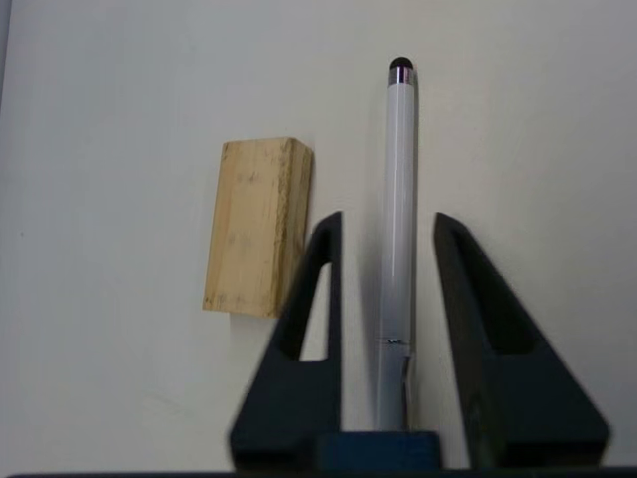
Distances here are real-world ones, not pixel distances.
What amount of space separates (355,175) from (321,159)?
0.60 inches

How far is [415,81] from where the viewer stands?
0.14 m

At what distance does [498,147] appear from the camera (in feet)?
0.41

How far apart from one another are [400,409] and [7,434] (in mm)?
195

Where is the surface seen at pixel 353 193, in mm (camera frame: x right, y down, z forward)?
(12, -16, 147)

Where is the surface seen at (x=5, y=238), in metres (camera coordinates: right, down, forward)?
(-0.161, 0.000, 0.238)

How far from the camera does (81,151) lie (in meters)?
0.22

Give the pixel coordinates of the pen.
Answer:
[398, 200]

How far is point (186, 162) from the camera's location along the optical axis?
0.612ft

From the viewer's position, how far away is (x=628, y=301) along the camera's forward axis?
104 mm

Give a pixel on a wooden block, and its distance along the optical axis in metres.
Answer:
(259, 226), 0.141 metres

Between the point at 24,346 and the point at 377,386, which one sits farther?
the point at 24,346

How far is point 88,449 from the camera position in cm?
18.6

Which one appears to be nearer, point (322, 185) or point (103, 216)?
point (322, 185)

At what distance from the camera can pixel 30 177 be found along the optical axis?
236mm

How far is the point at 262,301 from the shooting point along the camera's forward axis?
0.14 m

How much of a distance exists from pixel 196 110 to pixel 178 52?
0.03 m

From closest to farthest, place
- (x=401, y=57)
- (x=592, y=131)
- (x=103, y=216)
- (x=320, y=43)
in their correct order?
(x=592, y=131) < (x=401, y=57) < (x=320, y=43) < (x=103, y=216)

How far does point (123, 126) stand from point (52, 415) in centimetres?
13.4
